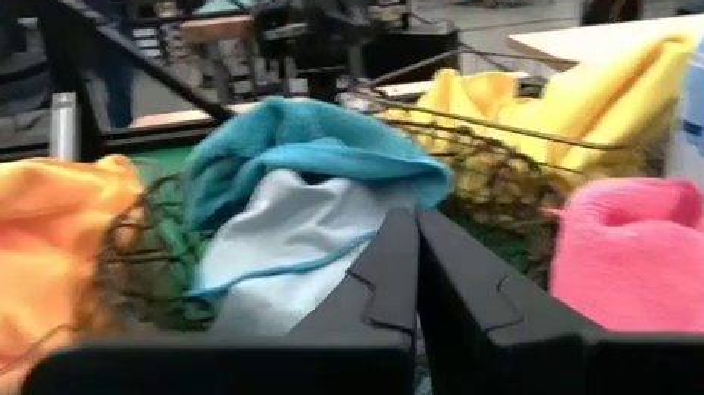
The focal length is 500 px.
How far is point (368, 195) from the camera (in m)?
0.36
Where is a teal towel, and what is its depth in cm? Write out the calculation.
Position in the image: (307, 136)
Edge pixels: (185, 169), (416, 146)
Size in pixels = √((416 − 185)² + (169 − 146)²) = 232 px
True size ≈ 17.9 cm
Depth = focal length × true size ÷ size in pixels = 500 × 17.9 ÷ 232 = 38.6 cm
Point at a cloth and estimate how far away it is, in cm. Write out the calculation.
Position in the image: (307, 224)
Edge pixels: (215, 320), (350, 180)
Size in pixels = √((350 − 215)² + (320 − 180)²) = 194 px
True size ≈ 12.7 cm
Depth = focal length × true size ÷ size in pixels = 500 × 12.7 ÷ 194 = 32.7 cm
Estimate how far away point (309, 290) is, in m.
0.31
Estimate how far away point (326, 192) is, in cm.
33.7
